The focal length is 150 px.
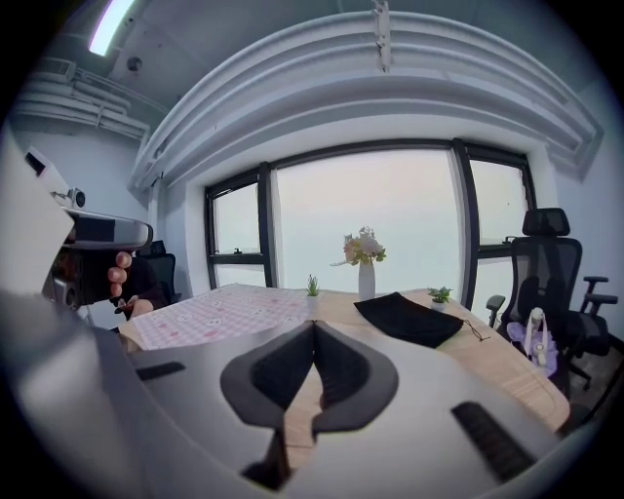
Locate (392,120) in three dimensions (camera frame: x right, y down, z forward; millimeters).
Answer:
(493, -824, 694)

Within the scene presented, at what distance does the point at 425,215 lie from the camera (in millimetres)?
943

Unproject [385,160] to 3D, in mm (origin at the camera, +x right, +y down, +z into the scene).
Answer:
(557, -705, 995)

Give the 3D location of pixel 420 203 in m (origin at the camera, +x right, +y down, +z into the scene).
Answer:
(0.797, -0.349, 0.947)

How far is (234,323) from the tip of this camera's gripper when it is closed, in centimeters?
54.4

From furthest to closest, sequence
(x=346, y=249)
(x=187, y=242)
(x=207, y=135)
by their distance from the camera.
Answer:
(x=187, y=242)
(x=207, y=135)
(x=346, y=249)

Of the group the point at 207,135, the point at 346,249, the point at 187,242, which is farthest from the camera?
the point at 187,242

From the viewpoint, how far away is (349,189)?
3.634 ft

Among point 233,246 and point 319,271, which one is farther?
point 233,246

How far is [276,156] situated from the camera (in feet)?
3.77

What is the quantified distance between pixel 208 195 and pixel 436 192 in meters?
2.38

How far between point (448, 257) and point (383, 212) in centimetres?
63.1

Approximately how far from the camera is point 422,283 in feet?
3.23

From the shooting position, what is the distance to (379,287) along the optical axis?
3.594ft

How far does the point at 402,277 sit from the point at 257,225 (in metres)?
1.37

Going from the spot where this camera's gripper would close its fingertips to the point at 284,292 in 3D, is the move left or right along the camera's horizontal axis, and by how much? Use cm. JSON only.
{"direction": "left", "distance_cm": 17.2}

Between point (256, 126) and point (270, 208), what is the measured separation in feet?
2.32

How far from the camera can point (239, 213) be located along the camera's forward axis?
146.3cm

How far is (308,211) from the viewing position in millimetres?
1236

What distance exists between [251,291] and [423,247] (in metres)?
1.25

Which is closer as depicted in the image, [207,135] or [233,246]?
[207,135]

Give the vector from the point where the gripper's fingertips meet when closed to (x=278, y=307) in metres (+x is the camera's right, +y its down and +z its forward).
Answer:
(-0.162, 0.215, 0.535)

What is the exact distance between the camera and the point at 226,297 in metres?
0.76

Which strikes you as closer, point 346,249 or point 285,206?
point 346,249

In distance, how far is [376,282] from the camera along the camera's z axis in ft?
3.61

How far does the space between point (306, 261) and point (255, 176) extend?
965 millimetres

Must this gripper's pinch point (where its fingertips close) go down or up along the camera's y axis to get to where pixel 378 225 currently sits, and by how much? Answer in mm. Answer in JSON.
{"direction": "up", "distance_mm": 234}
